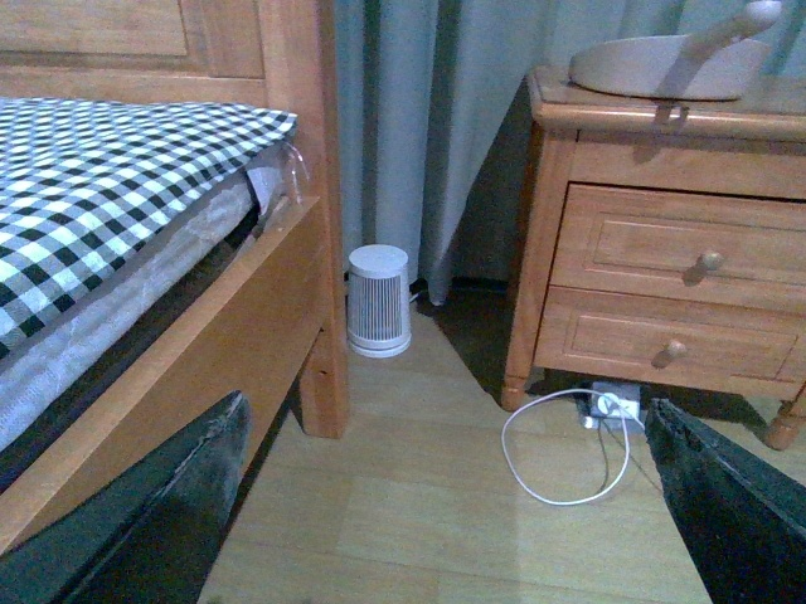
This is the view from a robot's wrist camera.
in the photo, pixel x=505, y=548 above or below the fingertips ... Below.
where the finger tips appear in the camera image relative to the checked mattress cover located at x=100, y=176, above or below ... Below.
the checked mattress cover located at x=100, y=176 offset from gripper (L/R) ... Left: 0.192 meters.
